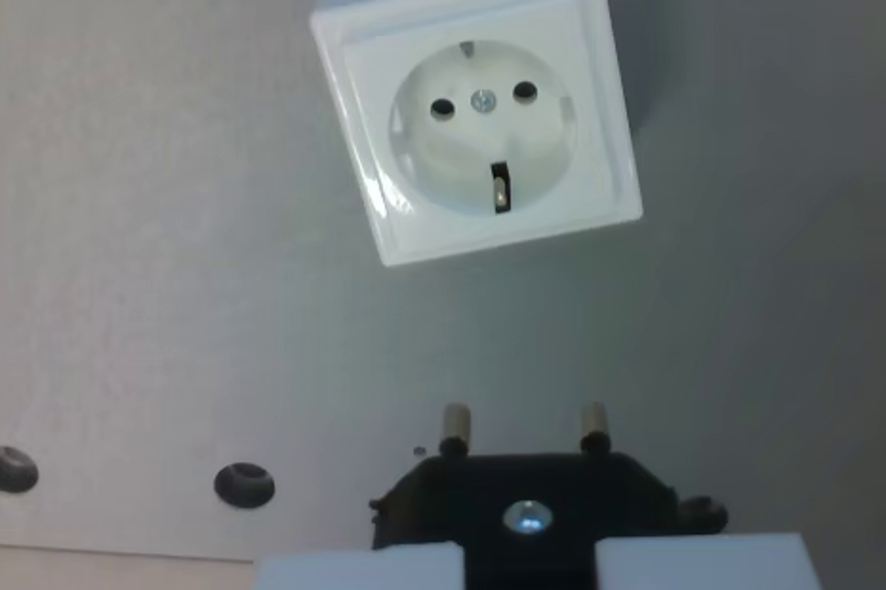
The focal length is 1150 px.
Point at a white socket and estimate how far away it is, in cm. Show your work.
Location: (465, 39)
Edges: (339, 112), (614, 59)
Span in the image = √((614 - 339)² + (112 - 59)²) = 280 px
Real span ≈ 5.8 cm
Distance = focal length · real span / span in the image = 1150 · 5.8 / 280 = 23.8 cm
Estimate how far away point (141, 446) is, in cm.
34.2
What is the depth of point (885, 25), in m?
0.283
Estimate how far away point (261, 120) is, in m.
0.292
